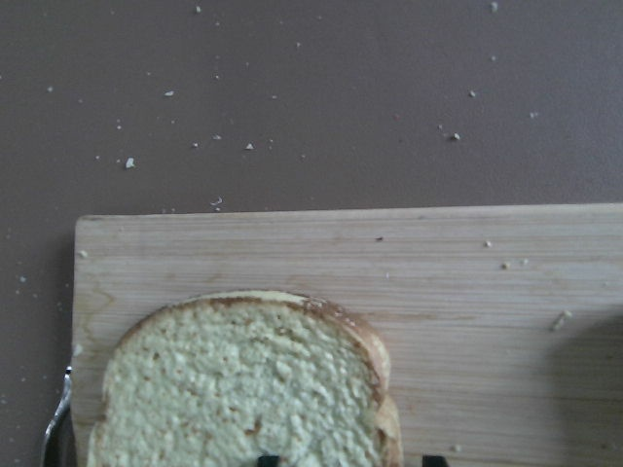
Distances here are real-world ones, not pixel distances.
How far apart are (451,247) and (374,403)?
0.060m

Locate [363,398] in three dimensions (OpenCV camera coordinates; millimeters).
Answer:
(16, 54, 145)

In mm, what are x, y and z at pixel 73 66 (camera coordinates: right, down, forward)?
(-117, -81, 220)

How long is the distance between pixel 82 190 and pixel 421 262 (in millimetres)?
160

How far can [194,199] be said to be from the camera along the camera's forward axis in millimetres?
201

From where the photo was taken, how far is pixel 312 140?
0.192 metres

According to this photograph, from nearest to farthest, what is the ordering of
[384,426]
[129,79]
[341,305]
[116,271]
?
[384,426]
[341,305]
[116,271]
[129,79]

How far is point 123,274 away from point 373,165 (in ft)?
0.369

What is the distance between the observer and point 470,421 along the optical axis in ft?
0.511

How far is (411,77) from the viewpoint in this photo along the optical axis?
0.610 feet

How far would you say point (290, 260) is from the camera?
6.76 inches

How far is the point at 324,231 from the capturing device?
17.0cm

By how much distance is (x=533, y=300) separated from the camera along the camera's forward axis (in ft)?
0.507

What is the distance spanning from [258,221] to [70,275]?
102 millimetres

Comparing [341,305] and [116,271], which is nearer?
[341,305]

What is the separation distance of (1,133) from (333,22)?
6.82 inches

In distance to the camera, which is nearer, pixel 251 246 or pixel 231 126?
pixel 251 246

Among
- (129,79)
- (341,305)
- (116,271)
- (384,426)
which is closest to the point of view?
(384,426)

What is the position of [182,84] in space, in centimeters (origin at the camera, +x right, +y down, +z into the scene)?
(-6.0, -6.8, 20.7)

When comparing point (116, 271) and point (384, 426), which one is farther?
point (116, 271)

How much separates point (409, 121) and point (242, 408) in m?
0.127

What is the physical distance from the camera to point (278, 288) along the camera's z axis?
0.172 m

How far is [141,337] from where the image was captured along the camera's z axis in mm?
161
